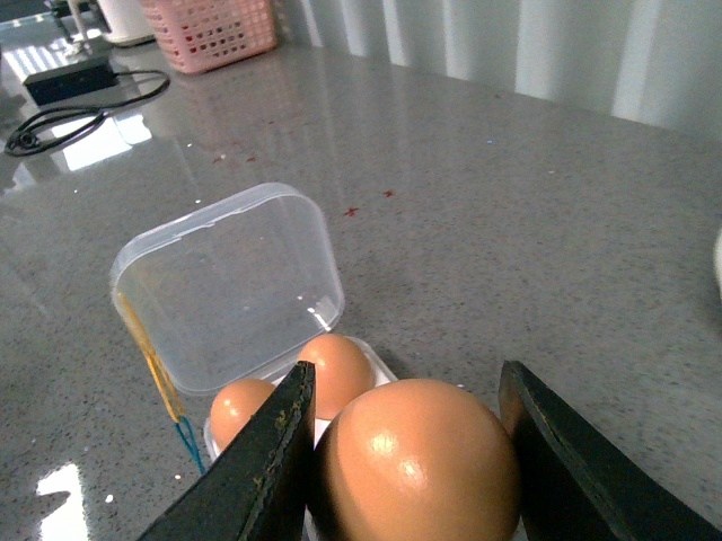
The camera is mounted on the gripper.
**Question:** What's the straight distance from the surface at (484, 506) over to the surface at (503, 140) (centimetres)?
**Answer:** 50.9 cm

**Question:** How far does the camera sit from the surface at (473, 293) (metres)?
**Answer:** 0.334 m

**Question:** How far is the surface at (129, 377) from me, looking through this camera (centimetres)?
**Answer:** 32.6 cm

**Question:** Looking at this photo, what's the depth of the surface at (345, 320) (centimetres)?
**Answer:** 33.5 cm

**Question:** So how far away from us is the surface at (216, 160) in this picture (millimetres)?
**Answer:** 611 mm

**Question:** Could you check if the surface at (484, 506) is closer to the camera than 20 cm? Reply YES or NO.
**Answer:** YES

